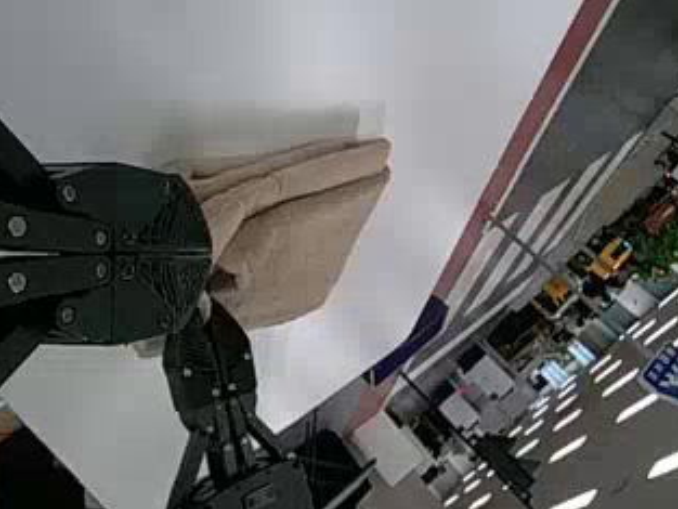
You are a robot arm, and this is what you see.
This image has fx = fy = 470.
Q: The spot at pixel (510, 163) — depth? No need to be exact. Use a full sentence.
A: The camera is separated from the spot at pixel (510, 163) by 10 feet.
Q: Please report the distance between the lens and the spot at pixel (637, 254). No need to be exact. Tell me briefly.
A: The depth of the spot at pixel (637, 254) is 29 feet.
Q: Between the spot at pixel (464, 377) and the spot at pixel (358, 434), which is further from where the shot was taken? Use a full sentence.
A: Measured from the camera, the farther of the spot at pixel (358, 434) and the spot at pixel (464, 377) is the spot at pixel (464, 377).
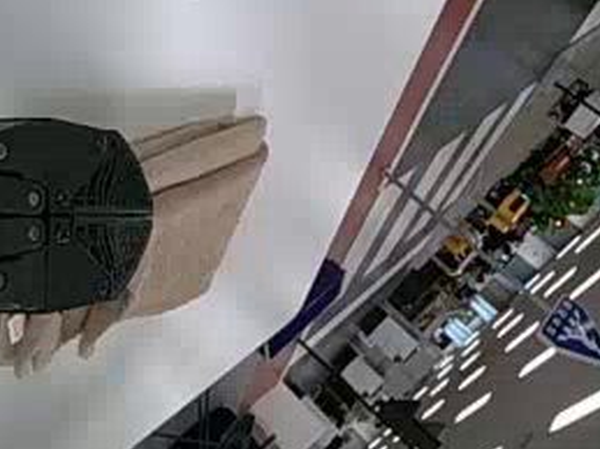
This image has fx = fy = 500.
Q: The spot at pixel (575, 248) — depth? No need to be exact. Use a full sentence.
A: The camera is separated from the spot at pixel (575, 248) by 31 feet.
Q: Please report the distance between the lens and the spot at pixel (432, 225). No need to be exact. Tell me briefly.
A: The depth of the spot at pixel (432, 225) is 23 feet.
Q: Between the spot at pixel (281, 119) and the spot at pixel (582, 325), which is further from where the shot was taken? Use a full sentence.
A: Measured from the camera, the farther of the spot at pixel (582, 325) and the spot at pixel (281, 119) is the spot at pixel (582, 325).
